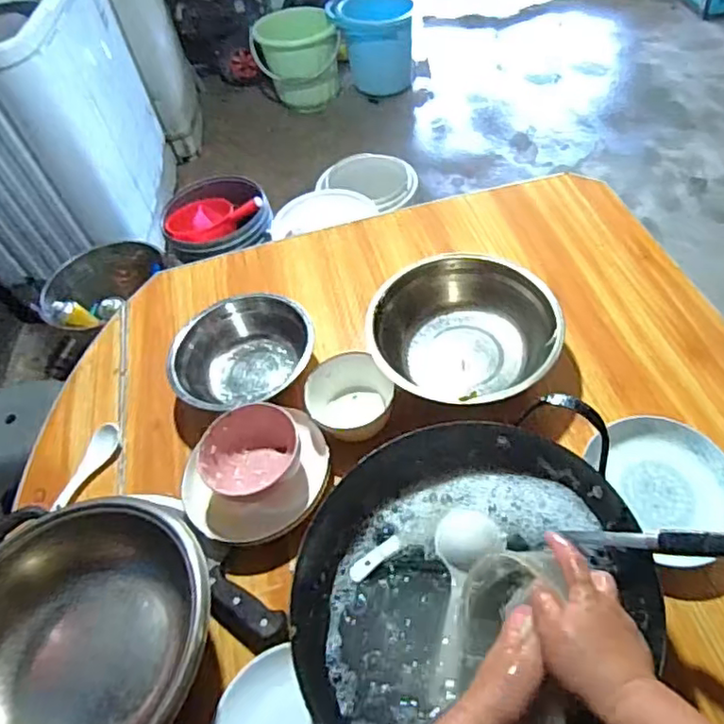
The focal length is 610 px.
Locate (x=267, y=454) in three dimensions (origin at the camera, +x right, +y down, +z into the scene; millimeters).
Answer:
(-110, 109, 785)

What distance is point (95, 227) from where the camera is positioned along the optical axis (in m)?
1.870

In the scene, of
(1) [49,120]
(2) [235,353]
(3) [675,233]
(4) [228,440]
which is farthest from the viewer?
(3) [675,233]

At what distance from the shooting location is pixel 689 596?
632 mm

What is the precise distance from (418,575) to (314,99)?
8.313 feet

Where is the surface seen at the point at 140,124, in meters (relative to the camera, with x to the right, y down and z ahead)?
(-0.715, -0.793, 2.043)

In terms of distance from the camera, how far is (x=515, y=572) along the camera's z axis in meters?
0.628

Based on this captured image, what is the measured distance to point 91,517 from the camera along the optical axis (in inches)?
27.61

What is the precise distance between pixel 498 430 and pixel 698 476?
0.784 ft

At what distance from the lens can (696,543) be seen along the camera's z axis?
53.4 cm

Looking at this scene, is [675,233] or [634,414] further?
[675,233]

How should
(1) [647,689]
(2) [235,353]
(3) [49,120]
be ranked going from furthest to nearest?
(3) [49,120] > (2) [235,353] > (1) [647,689]

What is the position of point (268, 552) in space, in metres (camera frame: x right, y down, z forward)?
(-0.100, 0.211, 0.735)

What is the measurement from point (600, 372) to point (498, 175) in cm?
157.8

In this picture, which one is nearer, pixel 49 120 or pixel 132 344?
pixel 132 344

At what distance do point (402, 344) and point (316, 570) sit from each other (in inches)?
13.76

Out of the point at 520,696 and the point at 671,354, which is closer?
the point at 520,696

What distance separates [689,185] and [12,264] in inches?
86.56

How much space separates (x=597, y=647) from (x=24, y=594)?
1.827 ft

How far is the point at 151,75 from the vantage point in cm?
217.2

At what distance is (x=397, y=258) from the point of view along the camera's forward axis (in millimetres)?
1017

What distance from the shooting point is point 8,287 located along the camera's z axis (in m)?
1.951

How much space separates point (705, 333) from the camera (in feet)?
2.778
